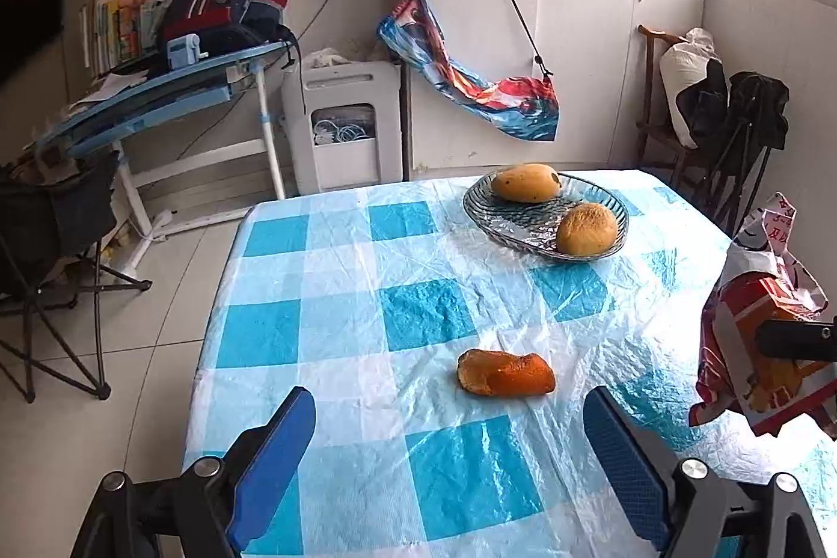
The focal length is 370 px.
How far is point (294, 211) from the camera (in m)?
0.325
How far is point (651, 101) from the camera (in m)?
1.130
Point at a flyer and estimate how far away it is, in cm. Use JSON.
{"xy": [757, 316], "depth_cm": 12.4}
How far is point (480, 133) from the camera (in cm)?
115.5
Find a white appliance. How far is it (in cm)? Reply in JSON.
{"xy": [344, 122], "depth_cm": 103.7}
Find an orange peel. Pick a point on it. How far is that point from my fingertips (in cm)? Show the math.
Where the fingertips would meet: at (445, 387), depth ~ 13.1 cm
Orange peel: at (504, 373), depth ~ 18.2 cm
Ahead = object depth - fingertip depth = 18.2 - 13.1 = 5.1 cm
Right of the fingertips ~ 3.0 cm
Down from the fingertips ~ 0.7 cm
Distance = sqrt(ahead**2 + right**2 + down**2) = sqrt(5.1**2 + 3.0**2 + 0.7**2) = 6.0 cm
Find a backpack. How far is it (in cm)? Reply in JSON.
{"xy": [226, 8], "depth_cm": 54.7}
